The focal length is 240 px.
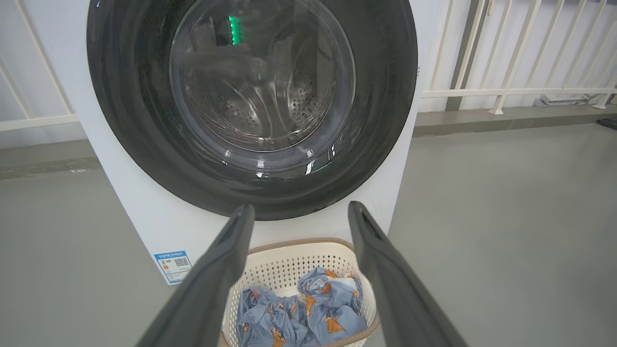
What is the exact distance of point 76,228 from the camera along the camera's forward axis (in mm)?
740

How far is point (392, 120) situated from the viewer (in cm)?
41.0

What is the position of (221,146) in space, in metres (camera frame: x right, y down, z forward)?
(-0.158, -0.040, 0.432)

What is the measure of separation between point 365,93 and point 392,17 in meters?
0.114

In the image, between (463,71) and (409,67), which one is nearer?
(409,67)

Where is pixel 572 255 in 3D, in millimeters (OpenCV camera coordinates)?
(741, 242, 623)

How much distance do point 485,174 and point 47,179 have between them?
1.936 metres

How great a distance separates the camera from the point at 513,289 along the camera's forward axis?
0.549 meters

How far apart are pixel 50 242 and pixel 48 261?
0.297 feet

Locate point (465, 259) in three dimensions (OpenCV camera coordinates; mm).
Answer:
(426, 244, 633)

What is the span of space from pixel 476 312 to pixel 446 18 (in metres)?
1.345

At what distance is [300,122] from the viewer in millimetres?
461

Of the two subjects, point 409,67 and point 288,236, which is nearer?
point 409,67

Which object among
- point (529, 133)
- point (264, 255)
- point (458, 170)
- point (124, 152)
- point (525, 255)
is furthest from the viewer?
point (529, 133)

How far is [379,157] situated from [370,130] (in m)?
0.055

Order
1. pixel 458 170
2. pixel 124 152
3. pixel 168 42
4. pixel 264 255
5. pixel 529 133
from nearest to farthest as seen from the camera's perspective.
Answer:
pixel 168 42
pixel 124 152
pixel 264 255
pixel 458 170
pixel 529 133

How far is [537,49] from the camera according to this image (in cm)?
134.9

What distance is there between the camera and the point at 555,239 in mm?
677

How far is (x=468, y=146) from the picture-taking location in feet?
4.050

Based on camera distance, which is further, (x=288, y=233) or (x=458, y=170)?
(x=458, y=170)

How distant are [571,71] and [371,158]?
2.022 metres

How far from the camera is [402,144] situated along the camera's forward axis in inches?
19.45

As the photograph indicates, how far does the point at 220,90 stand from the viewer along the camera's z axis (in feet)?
1.318
